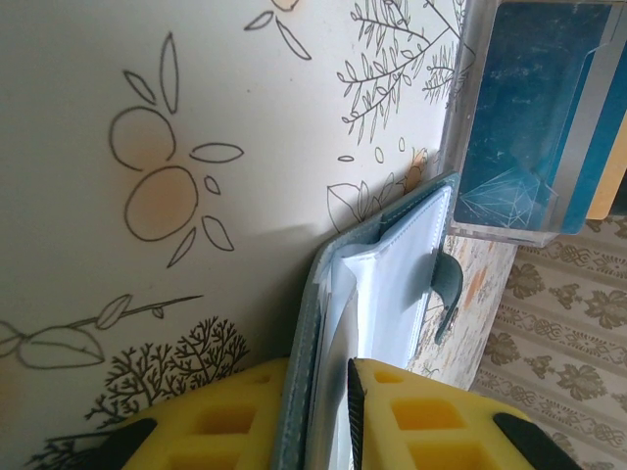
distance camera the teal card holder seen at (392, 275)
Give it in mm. 125 mm
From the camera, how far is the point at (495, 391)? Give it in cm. 74.3 cm
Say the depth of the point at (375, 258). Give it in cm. 10.8 cm
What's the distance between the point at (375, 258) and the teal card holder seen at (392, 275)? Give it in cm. 2.0 cm
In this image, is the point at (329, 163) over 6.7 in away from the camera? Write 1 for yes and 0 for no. 0
